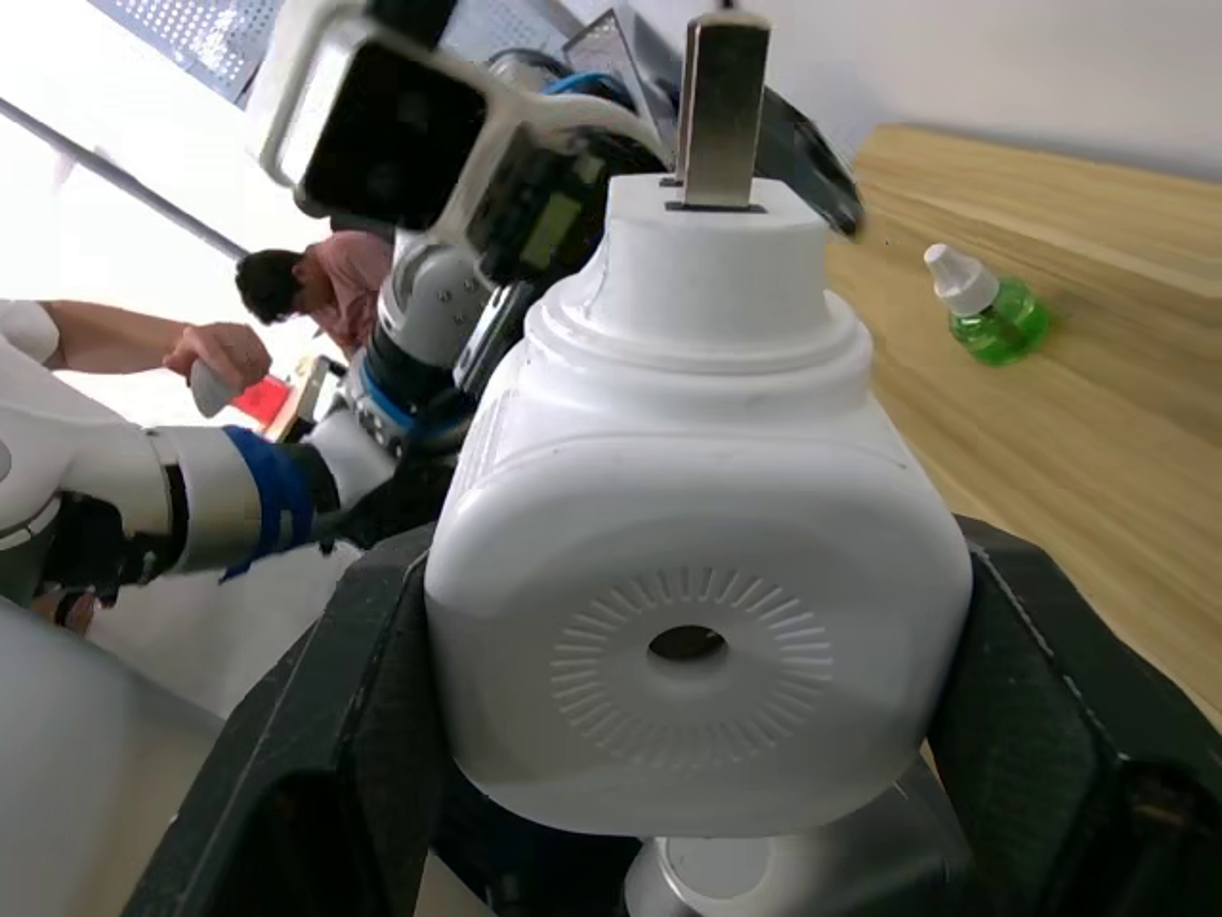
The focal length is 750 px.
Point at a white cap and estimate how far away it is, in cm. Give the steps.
Position in the image: (965, 285)
Edges: (928, 249), (986, 307)
Span in the image = sqrt((986 - 928)**2 + (307 - 249)**2) = 82 px
Physical span ~ 4.6 cm
Depth = focal length * physical span / span in the image = 750 * 4.6 / 82 = 42.1 cm
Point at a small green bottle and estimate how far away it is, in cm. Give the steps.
Position in the image: (999, 319)
Edges: (927, 250), (1027, 350)
Span in the image = sqrt((1027 - 927)**2 + (350 - 250)**2) = 141 px
Physical span ~ 7.9 cm
Depth = focal length * physical span / span in the image = 750 * 7.9 / 141 = 42.0 cm
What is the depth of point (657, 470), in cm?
6.7
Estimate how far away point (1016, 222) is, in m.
0.468
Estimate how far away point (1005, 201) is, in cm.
48.8
